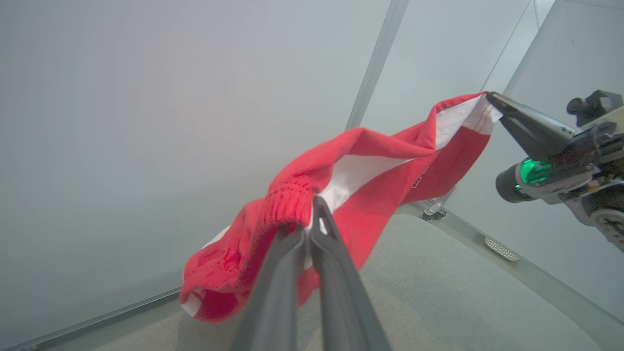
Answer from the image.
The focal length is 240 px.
1. Which of point (103, 169) or point (169, 339) is the shorter distance from the camera?
point (169, 339)
2. Judging from the image, how far is point (151, 238) from point (63, 164)? In inches, please.
7.8 in
3. How much distance separates the camera from point (370, 80)? In inches, please.
23.4 in
4. How do point (63, 164) and point (151, 238) compare, which is closer to the camera?
point (63, 164)
5. What's the camera's distance to point (275, 87)? In inches, please.
17.0 in
